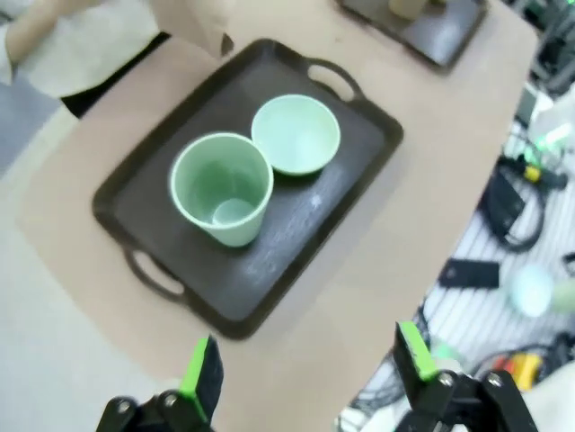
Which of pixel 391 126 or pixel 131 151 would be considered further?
pixel 391 126

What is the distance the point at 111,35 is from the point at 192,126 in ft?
0.692

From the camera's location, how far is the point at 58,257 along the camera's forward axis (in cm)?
39.8

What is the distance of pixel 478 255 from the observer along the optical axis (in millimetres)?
596

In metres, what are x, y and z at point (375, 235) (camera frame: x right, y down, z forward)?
(0.122, 0.020, 0.439)

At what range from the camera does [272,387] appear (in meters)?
0.382

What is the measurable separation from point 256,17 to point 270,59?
0.394ft

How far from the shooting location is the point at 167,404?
8.7 cm

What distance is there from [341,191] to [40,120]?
1.771 meters

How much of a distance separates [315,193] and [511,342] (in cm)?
54.9

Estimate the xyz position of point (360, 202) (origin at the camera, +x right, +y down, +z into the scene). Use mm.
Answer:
(104, -26, 448)

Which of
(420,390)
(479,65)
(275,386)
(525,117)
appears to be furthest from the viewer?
(525,117)

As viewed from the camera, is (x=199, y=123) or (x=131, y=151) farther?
(x=199, y=123)

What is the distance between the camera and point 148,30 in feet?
1.472

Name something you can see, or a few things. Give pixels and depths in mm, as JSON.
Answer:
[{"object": "mint green tumbler", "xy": [222, 189], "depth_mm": 391}, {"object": "desk", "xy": [350, 271], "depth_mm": 425}, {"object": "mint green bowl", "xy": [296, 134], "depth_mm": 412}]

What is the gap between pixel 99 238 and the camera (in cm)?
41.0

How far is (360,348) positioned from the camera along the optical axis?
1.315 ft

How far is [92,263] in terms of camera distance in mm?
401
